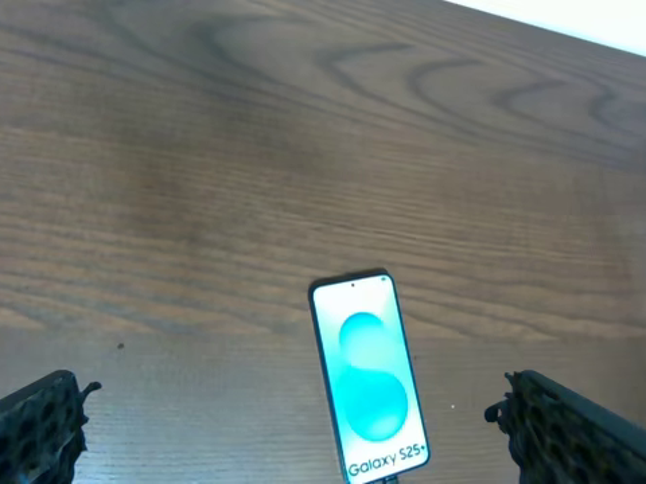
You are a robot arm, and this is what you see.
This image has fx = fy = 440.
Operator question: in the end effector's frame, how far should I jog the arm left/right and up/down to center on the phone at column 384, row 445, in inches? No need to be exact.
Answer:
You'd move 3 in right and 9 in down.
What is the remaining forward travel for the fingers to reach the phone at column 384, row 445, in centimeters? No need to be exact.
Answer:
Estimated 17 cm.
